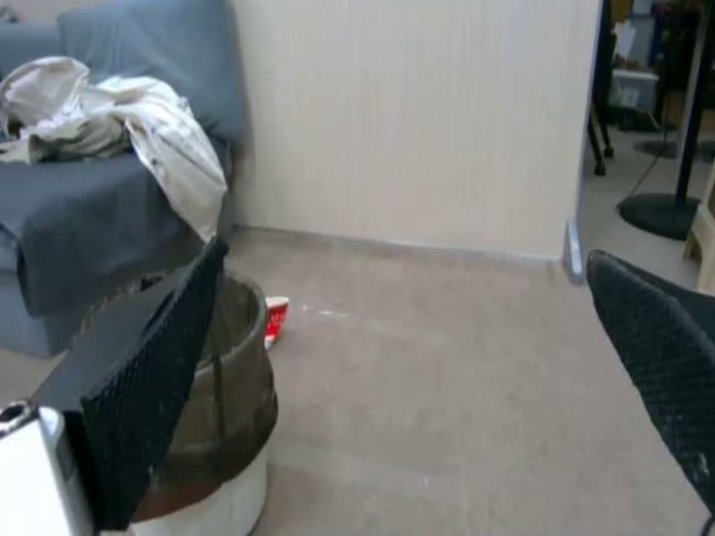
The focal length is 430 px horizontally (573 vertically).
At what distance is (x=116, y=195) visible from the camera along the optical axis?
3.514ft

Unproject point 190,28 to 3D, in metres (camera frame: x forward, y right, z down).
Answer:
(1.339, -0.514, -0.557)

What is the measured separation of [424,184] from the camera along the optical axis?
139.6cm

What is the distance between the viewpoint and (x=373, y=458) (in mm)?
730

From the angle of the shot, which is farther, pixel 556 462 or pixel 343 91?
pixel 343 91

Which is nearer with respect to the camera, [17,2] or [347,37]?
[347,37]

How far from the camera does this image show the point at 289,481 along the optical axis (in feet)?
2.30

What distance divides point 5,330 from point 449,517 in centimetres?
103.3

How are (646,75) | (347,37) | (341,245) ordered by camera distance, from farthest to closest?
(646,75) > (341,245) > (347,37)

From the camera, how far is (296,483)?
696mm

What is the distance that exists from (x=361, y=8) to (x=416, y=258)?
0.61m

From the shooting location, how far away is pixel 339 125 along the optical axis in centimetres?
142.3

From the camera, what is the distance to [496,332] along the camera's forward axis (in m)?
1.03

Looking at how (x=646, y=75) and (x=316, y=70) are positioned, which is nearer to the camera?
(x=316, y=70)

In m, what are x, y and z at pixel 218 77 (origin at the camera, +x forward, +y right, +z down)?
(1.380, -0.441, -0.457)

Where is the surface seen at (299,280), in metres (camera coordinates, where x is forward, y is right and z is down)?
(1.284, -0.170, 0.027)

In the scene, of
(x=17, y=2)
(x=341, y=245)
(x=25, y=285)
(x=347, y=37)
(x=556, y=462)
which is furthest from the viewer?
(x=17, y=2)

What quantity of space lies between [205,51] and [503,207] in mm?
1010

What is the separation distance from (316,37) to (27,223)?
869 millimetres

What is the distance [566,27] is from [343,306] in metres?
0.85

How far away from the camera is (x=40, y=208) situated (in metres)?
0.92

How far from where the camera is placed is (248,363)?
547 mm

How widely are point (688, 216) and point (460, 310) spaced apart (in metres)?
1.05
